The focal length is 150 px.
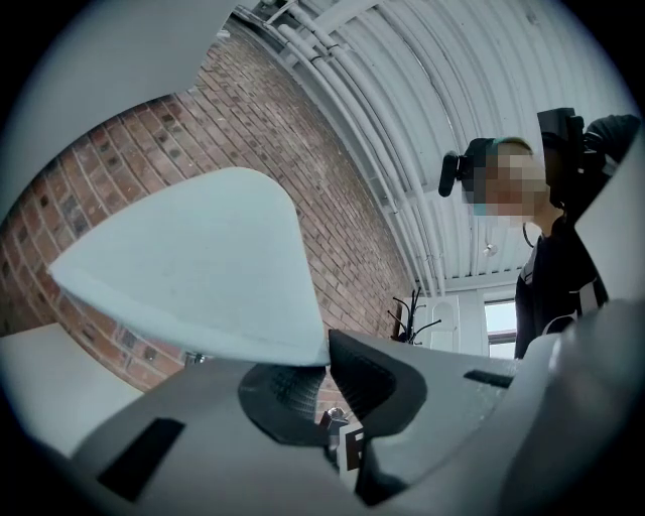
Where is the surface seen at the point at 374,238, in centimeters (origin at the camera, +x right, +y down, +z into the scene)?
(43.5, -15.4, 126.7)

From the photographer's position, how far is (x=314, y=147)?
0.85 metres

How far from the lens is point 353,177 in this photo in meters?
1.17

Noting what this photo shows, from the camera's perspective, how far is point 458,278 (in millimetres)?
2175

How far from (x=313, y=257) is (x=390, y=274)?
3.442 ft

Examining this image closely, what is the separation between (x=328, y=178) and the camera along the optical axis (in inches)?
35.17

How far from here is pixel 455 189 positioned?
3.888 feet

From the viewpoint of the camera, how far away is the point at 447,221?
162.1cm

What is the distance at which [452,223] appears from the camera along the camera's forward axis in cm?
161.5

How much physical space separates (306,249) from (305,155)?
55.0 cm

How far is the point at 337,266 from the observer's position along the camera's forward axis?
820 millimetres

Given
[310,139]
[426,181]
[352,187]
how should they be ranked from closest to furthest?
[310,139], [352,187], [426,181]

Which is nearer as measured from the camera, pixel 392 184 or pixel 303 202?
pixel 303 202

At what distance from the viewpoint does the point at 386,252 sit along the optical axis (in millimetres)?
1443

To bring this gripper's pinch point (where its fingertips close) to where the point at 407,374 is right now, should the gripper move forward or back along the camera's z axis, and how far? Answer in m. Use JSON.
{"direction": "back", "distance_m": 0.061}

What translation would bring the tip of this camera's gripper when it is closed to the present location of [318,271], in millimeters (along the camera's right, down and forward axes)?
(-30, 19, 603)

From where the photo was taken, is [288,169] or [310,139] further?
[310,139]

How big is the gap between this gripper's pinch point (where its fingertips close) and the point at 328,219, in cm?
76.0

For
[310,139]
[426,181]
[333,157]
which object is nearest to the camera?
[310,139]

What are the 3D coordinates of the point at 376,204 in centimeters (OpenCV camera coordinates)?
(53.9, -53.5, 147.1)

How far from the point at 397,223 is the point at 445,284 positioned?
1757mm

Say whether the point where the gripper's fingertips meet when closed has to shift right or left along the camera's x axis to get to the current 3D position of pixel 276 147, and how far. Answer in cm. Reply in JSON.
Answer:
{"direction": "left", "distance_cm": 23.3}

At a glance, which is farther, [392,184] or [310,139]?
[392,184]

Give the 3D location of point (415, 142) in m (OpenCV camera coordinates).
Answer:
(0.918, -1.138, 1.177)

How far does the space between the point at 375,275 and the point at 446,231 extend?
1449 mm

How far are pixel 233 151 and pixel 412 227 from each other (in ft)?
5.38

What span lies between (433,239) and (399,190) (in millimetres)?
704
